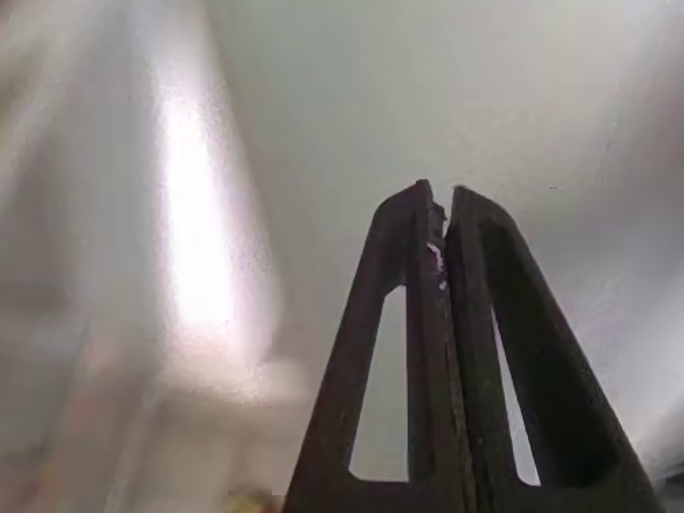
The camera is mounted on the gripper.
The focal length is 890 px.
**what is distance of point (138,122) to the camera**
0.849 metres

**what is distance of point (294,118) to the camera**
0.873 metres

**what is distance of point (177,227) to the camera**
1.009 metres

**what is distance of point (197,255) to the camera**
1.039 metres

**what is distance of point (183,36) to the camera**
0.807 metres

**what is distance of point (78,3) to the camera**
0.639 metres

